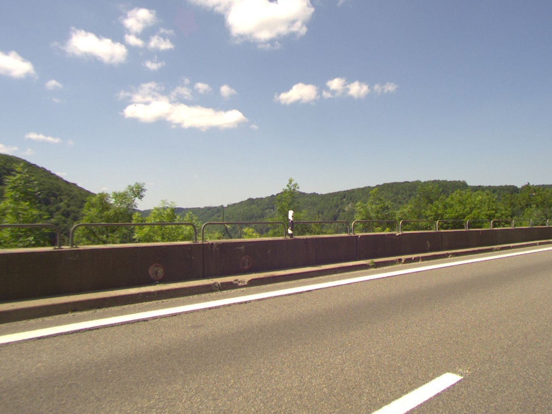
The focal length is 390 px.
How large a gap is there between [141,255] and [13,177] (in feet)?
19.8

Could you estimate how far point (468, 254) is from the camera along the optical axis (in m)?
13.7

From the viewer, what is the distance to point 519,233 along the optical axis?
1892 centimetres

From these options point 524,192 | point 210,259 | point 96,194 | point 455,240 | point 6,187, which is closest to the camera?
point 210,259

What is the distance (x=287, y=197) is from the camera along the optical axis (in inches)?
617

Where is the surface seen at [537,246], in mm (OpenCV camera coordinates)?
(11934, 1725, 17325)

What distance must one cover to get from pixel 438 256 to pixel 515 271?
9.45ft

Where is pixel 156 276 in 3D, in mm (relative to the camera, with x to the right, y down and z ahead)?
(-2250, 1262, 7325)

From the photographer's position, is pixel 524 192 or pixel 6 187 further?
pixel 524 192

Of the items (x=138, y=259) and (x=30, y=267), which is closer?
(x=30, y=267)

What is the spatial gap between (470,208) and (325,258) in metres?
21.1

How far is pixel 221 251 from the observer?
8264mm

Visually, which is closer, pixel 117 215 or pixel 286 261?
pixel 286 261

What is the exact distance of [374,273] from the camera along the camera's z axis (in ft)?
30.8

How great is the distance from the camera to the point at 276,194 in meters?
15.7

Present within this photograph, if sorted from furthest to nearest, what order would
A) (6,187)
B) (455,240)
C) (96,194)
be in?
(96,194) > (455,240) > (6,187)

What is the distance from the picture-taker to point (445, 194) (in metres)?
27.9

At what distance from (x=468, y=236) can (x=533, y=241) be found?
547 cm

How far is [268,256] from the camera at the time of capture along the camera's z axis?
9071 mm

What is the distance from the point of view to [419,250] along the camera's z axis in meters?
13.2

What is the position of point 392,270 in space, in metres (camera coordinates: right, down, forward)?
(3.10, 1.60, 10.11)

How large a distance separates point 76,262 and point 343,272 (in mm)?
5866

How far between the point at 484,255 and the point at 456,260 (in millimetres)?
2201
